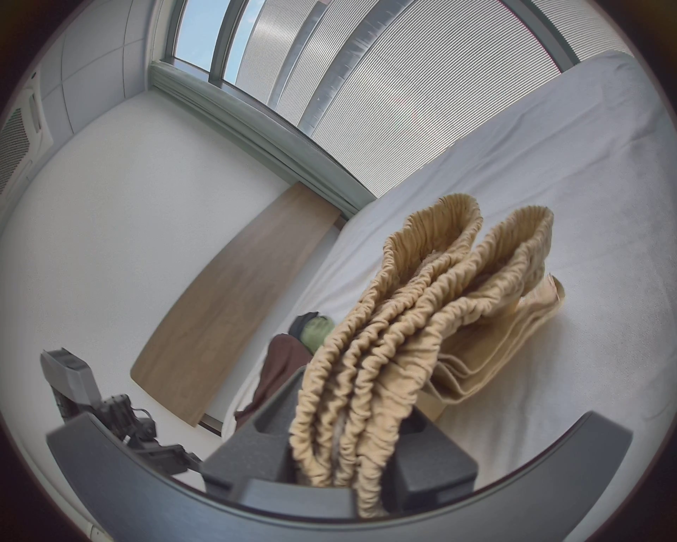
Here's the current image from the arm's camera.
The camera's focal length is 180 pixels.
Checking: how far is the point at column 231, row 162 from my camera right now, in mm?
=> 1059 mm
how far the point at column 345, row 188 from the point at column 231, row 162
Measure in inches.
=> 32.8 in
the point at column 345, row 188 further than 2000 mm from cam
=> No
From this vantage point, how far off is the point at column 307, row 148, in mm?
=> 985 mm
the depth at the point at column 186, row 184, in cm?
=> 86.0 cm
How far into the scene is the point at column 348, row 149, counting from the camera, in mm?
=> 1014 mm
